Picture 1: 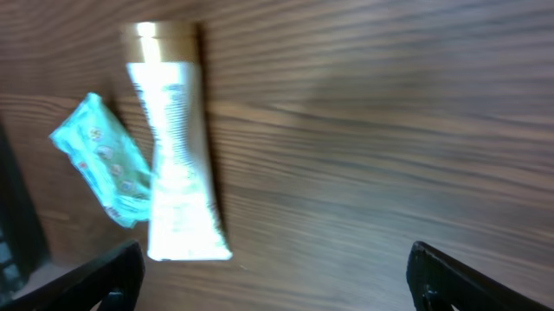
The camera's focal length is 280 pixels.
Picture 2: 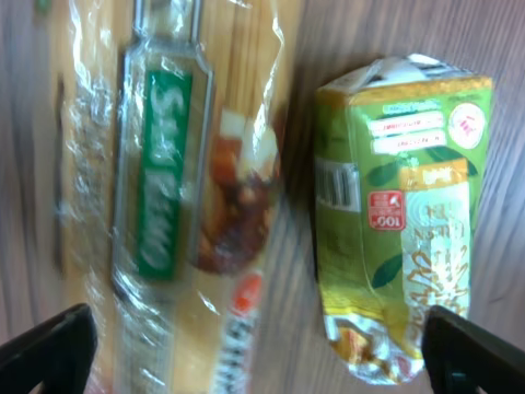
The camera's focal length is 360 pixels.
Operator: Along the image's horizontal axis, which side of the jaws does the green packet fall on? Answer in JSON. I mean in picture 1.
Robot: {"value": "left"}
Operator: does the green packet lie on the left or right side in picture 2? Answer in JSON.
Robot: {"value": "right"}
